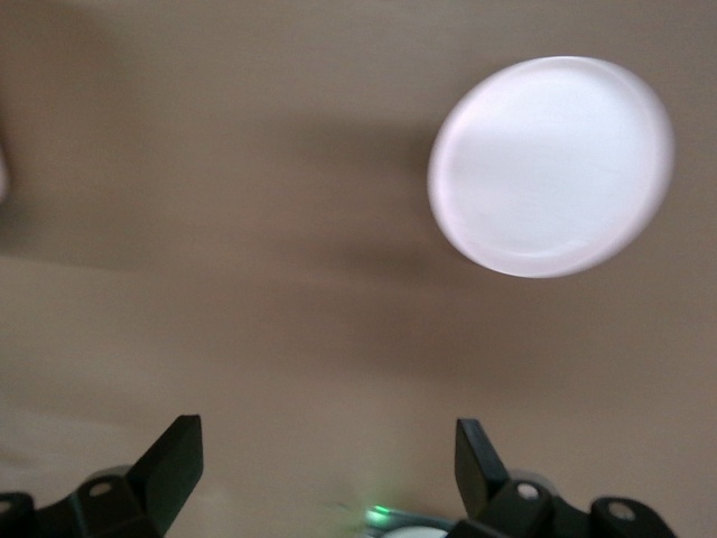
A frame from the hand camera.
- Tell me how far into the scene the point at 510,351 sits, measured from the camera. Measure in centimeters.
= 45.2
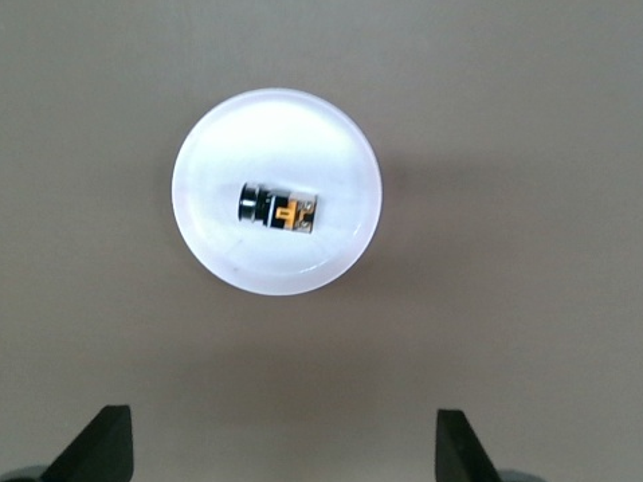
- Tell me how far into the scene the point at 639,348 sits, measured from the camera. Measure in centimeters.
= 51.8
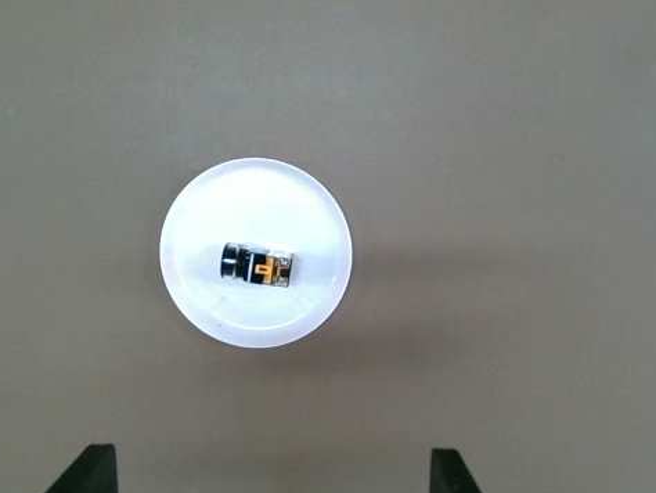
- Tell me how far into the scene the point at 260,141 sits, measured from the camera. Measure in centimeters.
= 52.4
